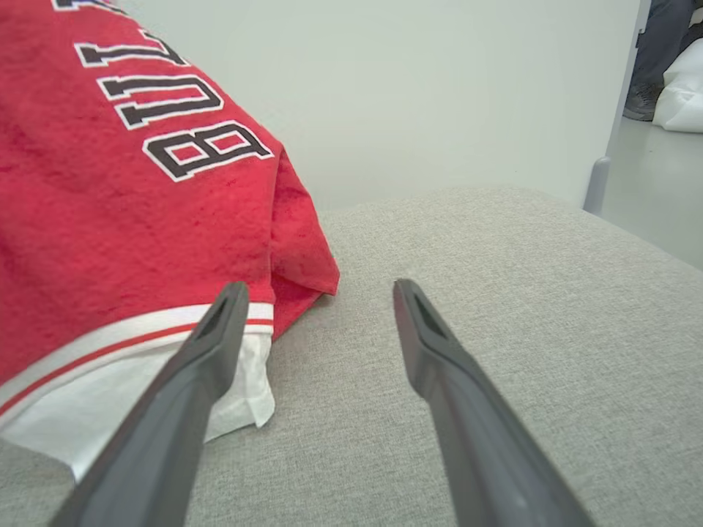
Q: closer one? the surface at (x=333, y=113) / the surface at (x=316, y=445)
A: the surface at (x=316, y=445)
Q: What's the depth of the surface at (x=277, y=462) in this frame?
A: approx. 7.6 in
Q: how far is it the surface at (x=333, y=113) to the surface at (x=367, y=427)
A: approx. 24.2 in
Q: What's the distance between the surface at (x=316, y=445) and the surface at (x=307, y=408)?
A: approx. 0.9 in
Q: How far is the surface at (x=600, y=295) from me, looking through this camera?
A: approx. 11.2 in
